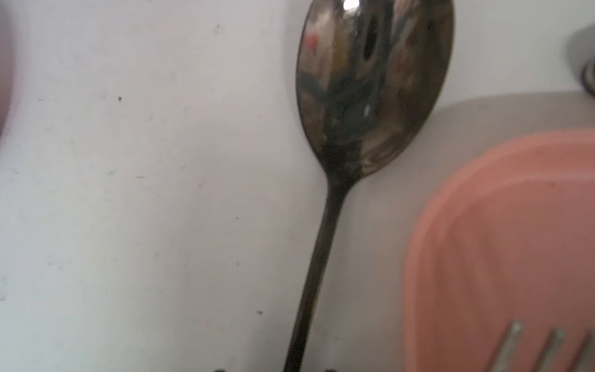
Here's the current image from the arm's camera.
The glossy black metal spoon seen at (371, 64) is at a depth of 89 millimetres.
The spot at pixel (394, 227) sits 99 millimetres from the camera.
Of the pair the spot at pixel (265, 338) and the spot at pixel (5, 6), the one farther out is the spot at pixel (5, 6).
